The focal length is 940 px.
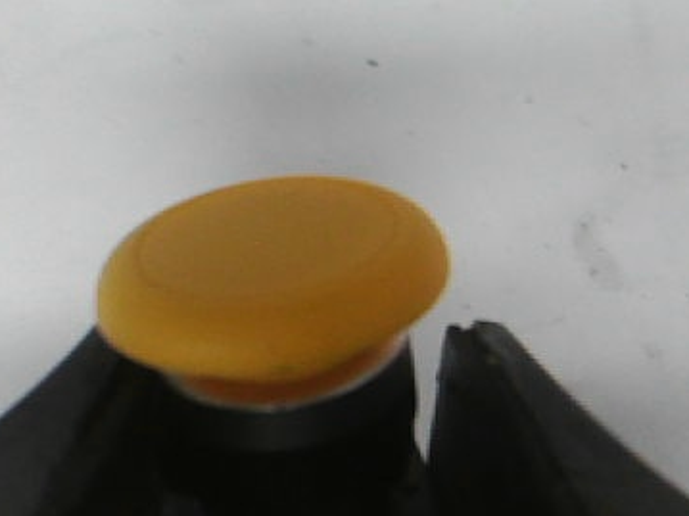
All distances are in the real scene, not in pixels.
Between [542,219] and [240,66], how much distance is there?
7.0 cm

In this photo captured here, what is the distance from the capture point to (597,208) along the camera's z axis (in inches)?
7.69

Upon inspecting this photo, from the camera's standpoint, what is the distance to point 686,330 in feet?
0.651

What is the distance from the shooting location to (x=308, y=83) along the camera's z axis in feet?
0.627

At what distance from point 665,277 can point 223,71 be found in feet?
0.328

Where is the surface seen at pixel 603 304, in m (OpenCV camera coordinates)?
(0.053, 0.009, 0.198)

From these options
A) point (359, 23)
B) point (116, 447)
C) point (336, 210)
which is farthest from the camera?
point (359, 23)

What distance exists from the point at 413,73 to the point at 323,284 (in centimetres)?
10.1

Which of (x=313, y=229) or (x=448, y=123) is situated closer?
(x=313, y=229)

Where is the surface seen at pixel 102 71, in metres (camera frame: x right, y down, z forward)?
(-0.050, -0.038, 0.190)

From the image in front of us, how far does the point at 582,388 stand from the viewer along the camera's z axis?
19.9 centimetres

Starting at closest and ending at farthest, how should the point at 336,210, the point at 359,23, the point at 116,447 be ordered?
the point at 116,447 < the point at 336,210 < the point at 359,23

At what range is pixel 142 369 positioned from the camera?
0.104 meters

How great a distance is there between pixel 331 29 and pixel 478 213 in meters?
0.049

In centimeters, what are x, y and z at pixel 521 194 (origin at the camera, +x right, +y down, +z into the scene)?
(3.6, -1.3, 19.5)

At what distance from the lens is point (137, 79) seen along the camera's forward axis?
0.190m

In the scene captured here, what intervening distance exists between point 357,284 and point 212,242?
2.0 cm

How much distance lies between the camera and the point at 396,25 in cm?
19.0

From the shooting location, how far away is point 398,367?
0.351 feet

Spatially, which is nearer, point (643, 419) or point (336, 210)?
point (336, 210)

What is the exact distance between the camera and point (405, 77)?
0.191 meters

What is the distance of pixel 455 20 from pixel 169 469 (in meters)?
0.117

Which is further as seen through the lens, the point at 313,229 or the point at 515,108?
the point at 515,108
